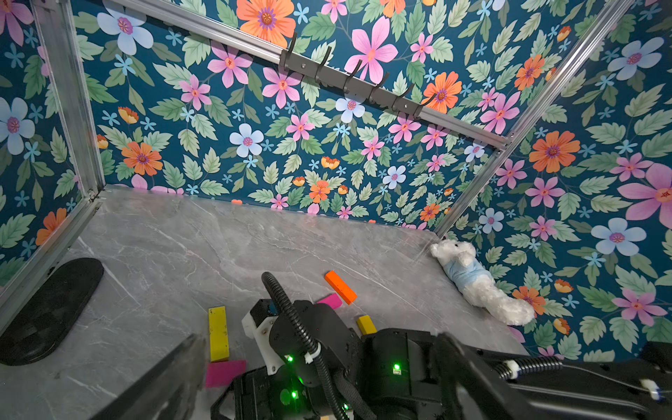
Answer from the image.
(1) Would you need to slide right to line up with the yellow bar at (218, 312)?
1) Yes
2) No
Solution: 2) No
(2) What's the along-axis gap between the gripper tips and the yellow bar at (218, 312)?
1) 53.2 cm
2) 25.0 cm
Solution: 2) 25.0 cm
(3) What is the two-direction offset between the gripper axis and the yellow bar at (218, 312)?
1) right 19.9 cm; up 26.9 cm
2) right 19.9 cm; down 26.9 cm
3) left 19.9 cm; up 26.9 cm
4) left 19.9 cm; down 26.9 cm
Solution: 4) left 19.9 cm; down 26.9 cm
